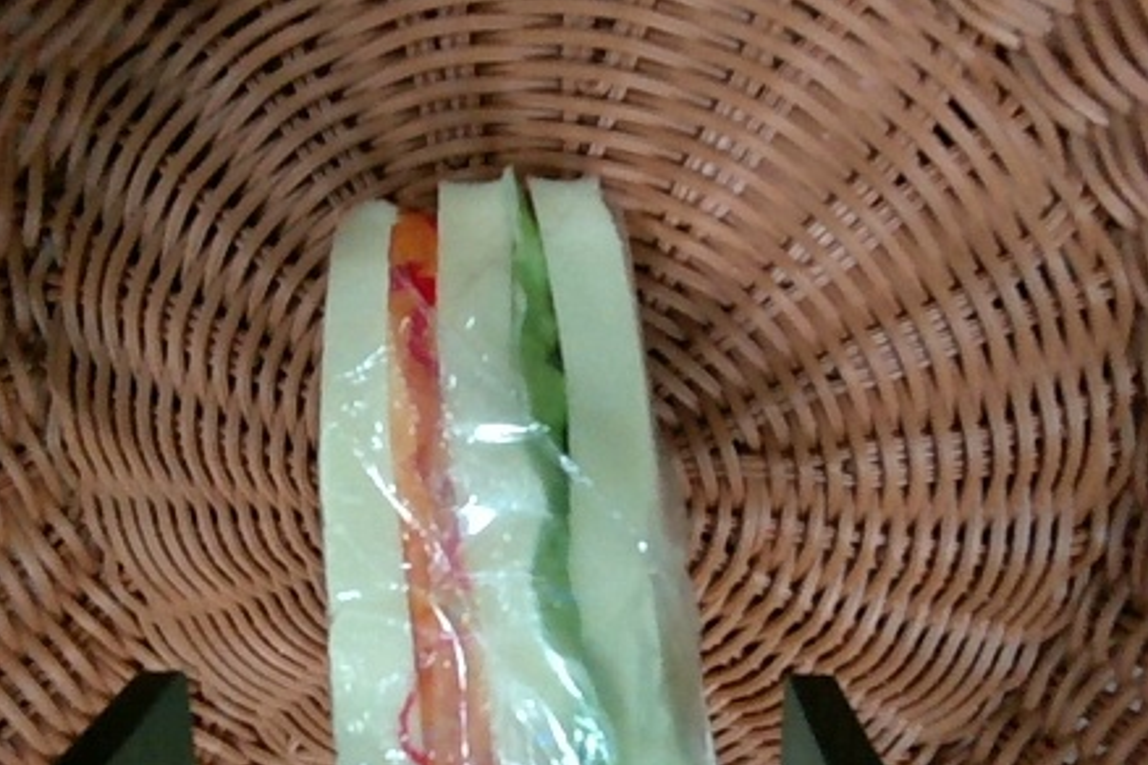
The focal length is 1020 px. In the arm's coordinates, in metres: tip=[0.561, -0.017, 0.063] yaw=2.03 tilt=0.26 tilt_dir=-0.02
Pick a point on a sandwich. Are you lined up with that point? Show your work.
Sandwich: pixel (512, 616)
Where the gripper would land: (495, 690)
Gap right in the picture ≈ 0.007 m
Gap up in the picture ≈ 0.027 m
Picture right, in the arm's axes = (cos(yaw), sin(yaw)) = (cos(2.03), sin(2.03)) = (-0.443, 0.896)
Picture up, in the arm's axes = (-sin(yaw), cos(yaw)) = (-0.896, -0.443)
Move = gap right × picture right + gap up × picture up = 0.007 × (-0.443, 0.896) + 0.027 × (-0.896, -0.443) = (-0.027, -0.006) m
Target = tip + move = (0.561, -0.017) + (-0.027, -0.006) = (0.534, -0.023) m
Length of the move = √((-0.027)² + (-0.006)²) = 0.028 m
Lined up (within 0.02 m)? 0.028 ≥ 0.02, so no
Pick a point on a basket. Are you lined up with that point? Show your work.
Basket: pixel (984, 244)
Where the gripper would land: (495, 690)
Gap right in the picture ≈ 0.079 m
Gap up in the picture ≈ 0.063 m
Picture right, in the arm's axes = (cos(yaw), sin(yaw)) = (cos(2.03), sin(2.03)) = (-0.443, 0.896)
Picture up, in the arm's axes = (-sin(yaw), cos(yaw)) = (-0.896, -0.443)
Move = gap right × picture right + gap up × picture up = 0.079 × (-0.443, 0.896) + 0.063 × (-0.896, -0.443) = (-0.091, 0.043) m
Target = tip + move = (0.561, -0.017) + (-0.091, 0.043) = (0.470, 0.026) m
Length of the move = √((-0.091)² + 0.043²) = 0.101 m
Lined up (within 0.02 m)? 0.101 ≥ 0.02, so no
